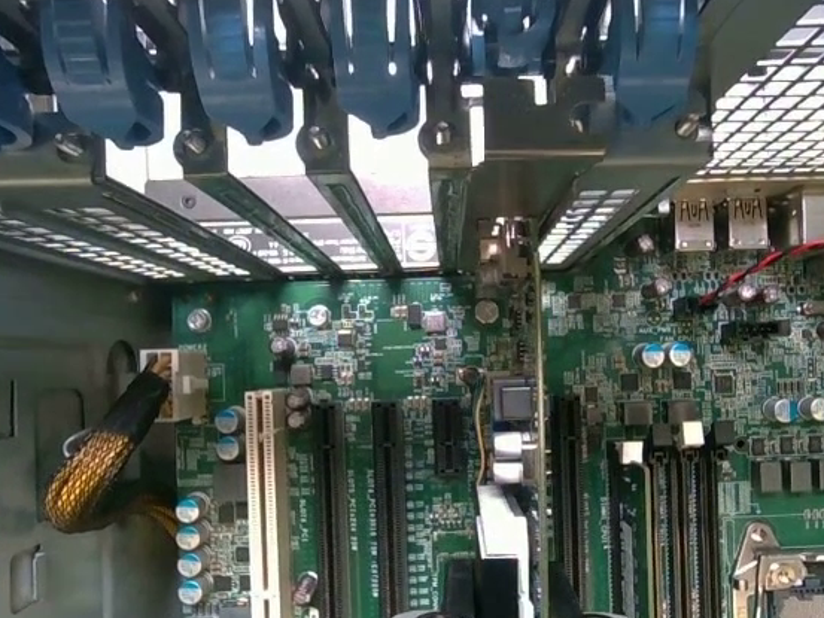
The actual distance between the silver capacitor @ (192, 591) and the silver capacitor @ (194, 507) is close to 0.029 meters.
